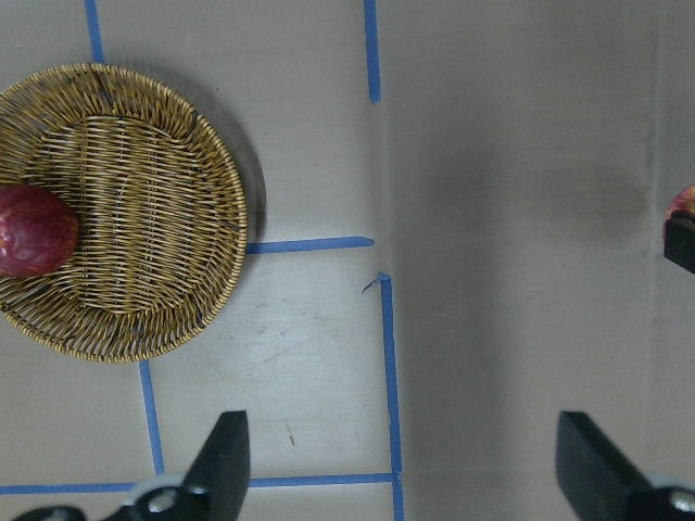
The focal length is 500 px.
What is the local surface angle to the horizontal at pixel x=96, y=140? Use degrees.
2

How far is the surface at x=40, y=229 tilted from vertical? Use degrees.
33

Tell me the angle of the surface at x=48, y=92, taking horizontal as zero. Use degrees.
50

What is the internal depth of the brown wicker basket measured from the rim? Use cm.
3.5

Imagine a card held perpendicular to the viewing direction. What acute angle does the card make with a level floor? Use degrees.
10

